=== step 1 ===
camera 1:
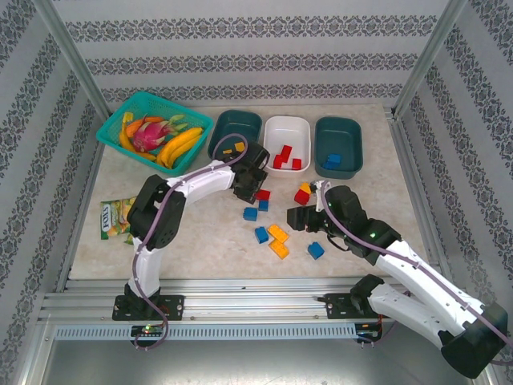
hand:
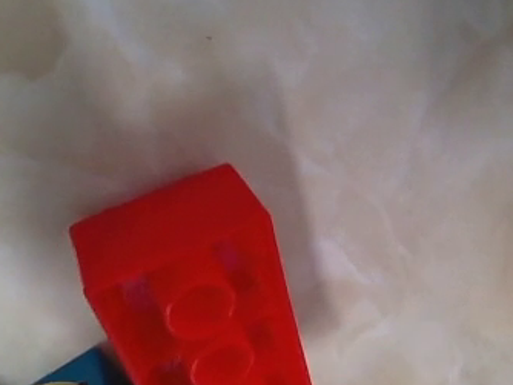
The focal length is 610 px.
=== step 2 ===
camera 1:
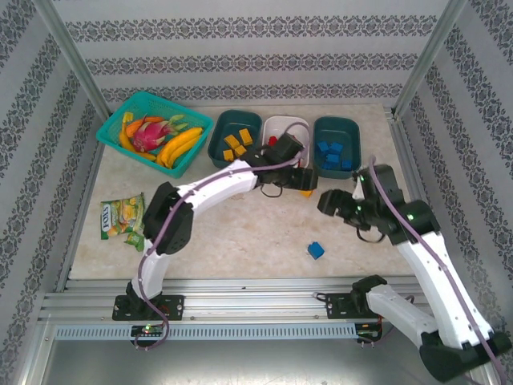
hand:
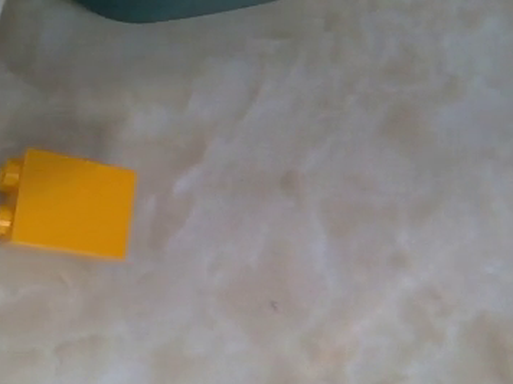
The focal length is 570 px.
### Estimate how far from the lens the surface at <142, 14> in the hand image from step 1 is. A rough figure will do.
About 10 cm.

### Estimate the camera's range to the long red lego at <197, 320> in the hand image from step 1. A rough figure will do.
About 11 cm.

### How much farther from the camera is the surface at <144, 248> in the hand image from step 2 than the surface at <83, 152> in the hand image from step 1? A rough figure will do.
12 cm.

